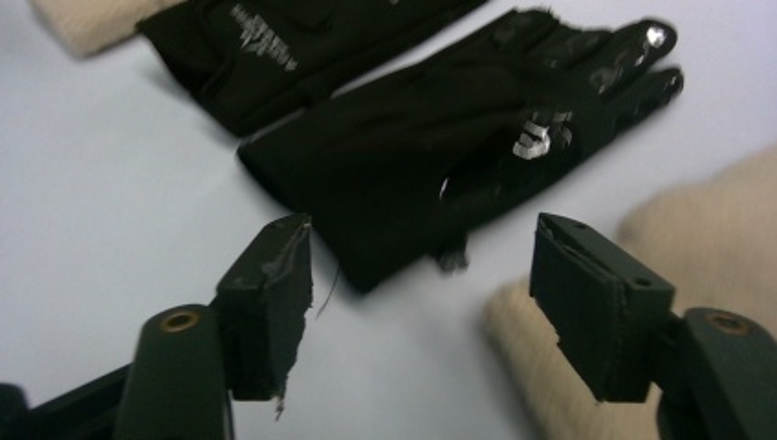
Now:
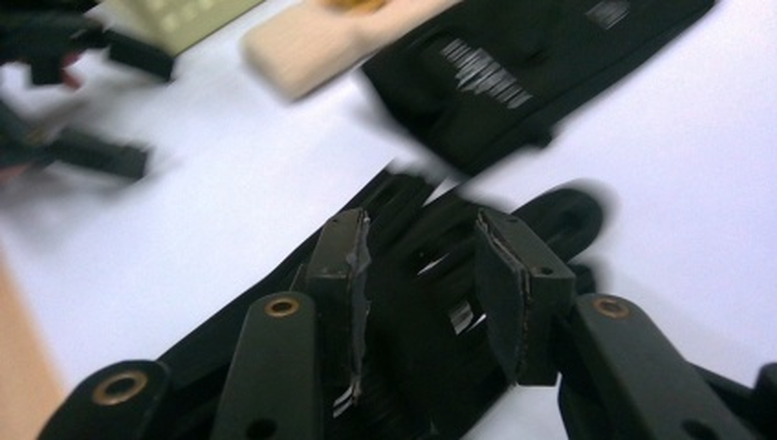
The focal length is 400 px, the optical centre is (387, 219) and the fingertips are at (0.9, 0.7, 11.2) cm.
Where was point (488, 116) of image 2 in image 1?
[264, 77]
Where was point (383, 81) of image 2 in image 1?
[164, 38]
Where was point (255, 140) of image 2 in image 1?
[31, 95]
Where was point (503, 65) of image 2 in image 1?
[276, 32]
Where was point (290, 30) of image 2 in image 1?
out of view
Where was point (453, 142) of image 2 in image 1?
[224, 101]
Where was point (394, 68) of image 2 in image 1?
[179, 25]
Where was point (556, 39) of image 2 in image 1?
[341, 9]
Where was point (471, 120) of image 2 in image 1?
[247, 80]
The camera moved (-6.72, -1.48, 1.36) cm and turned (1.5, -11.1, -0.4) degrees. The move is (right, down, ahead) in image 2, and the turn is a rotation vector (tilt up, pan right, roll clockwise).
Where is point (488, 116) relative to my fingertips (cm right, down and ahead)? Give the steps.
In image 1: (264, 77)
Lens distortion: small
Corrected for the turn = (264, 77) rotated by (-1.5, 11.1, 0.4) degrees = (347, 93)
Disparity in x = 347 - 488 = -141 px
Pixels from centre = 347 - 387 = -40 px
Depth = (focal length · move right - pixels from centre · move ahead) / disparity = (400 · (-6.72) - (-40) · 1.36) / (-141) = (-2688 - (-54.4)) / (-141) = -2633.6 / (-141) = 18.7 cm
Right of the camera = (x - centre x) · depth / focal length = (488 - 387) · 18.7 / 400 = 4.7 cm
Down from the camera = (y - centre y) · depth / focal length = (116 - 219) · 18.7 / 400 = -4.8 cm
Offset = (right, down, depth) - fingertips = (4.7, -4.8, 18.7) - (0.9, 0.7, 11.2) = (3.8, -5.5, 7.5) cm
Would the fingertips close on that exact spot? no
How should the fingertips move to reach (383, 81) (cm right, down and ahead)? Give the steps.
In image 1: (164, 38)
Lens distortion: small
Corrected for the turn = (164, 38) rotated by (-1.5, 11.1, 0.4) degrees = (260, 63)
Disparity in x = 260 - 383 = -123 px
Pixels from centre = 260 - 387 = -127 px
Depth = (focal length · move right - pixels from centre · move ahead) / disparity = (400 · (-6.72) - (-127) · 1.36) / (-123) = (-2688 - (-172.72)) / (-123) = -2515.28 / (-123) = 20.4 cm
Right of the camera = (x - centre x) · depth / focal length = (383 - 387) · 20.4 / 400 = -0.2 cm
Down from the camera = (y - centre y) · depth / focal length = (81 - 219) · 20.4 / 400 = -7.0 cm
Offset = (right, down, depth) - fingertips = (-0.2, -7.0, 20.4) - (0.9, 0.7, 11.2) = (-1.1, -7.7, 9.2) cm
Would the fingertips close on that exact spot? no
